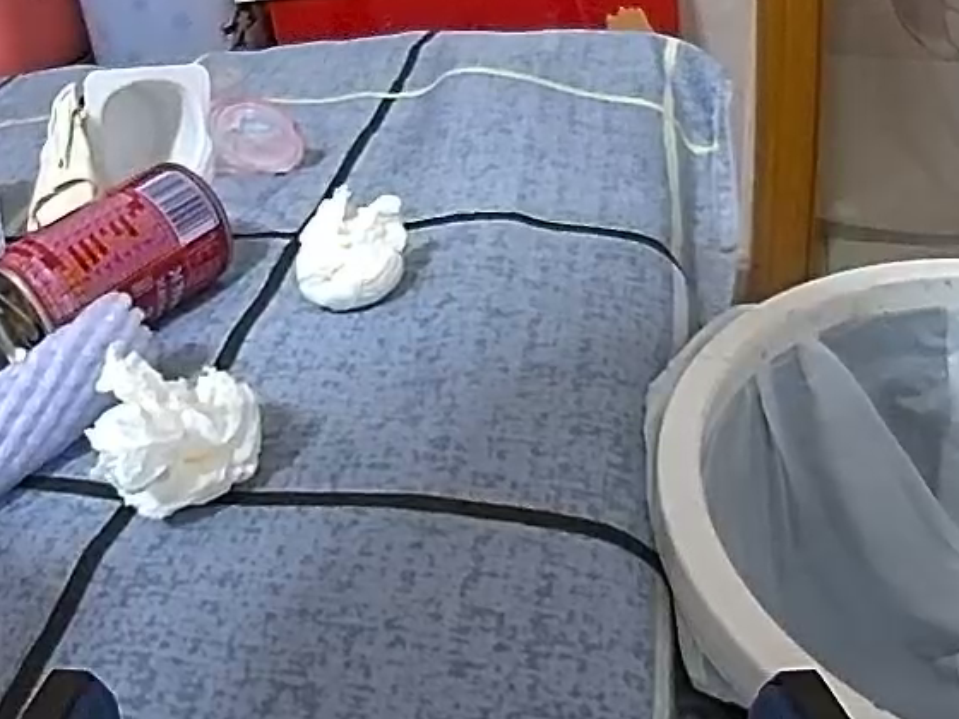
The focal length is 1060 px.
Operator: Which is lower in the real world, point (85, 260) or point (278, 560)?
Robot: point (278, 560)
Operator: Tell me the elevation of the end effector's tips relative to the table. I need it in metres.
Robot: 0.078 meters
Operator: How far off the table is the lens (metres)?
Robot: 0.183 meters
